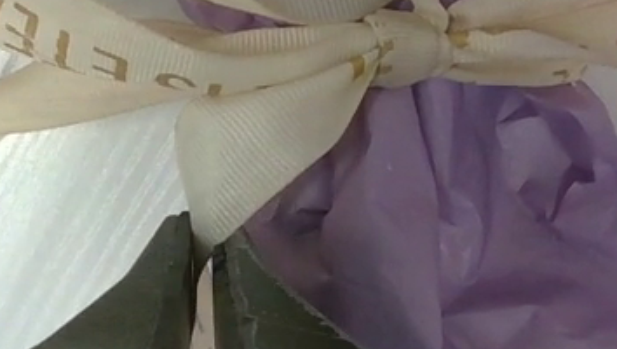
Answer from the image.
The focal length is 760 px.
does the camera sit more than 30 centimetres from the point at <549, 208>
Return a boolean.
false
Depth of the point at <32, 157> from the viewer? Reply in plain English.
The camera's distance to the point at <32, 157> comes out to 18.2 centimetres.
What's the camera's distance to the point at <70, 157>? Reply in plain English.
From the viewpoint of this photo, the point at <70, 157> is 18.2 centimetres away.
